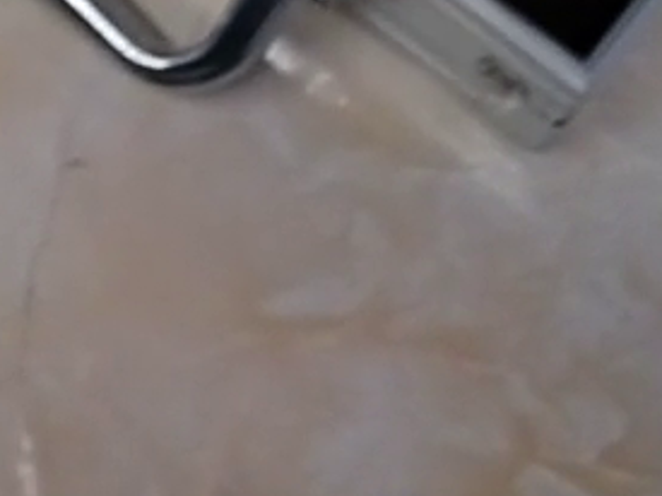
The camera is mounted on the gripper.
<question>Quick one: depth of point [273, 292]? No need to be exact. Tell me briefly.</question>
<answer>The depth is 22 cm.</answer>
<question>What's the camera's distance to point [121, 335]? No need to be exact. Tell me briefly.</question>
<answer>That's 22 cm.</answer>
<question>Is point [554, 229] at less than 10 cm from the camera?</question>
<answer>No</answer>
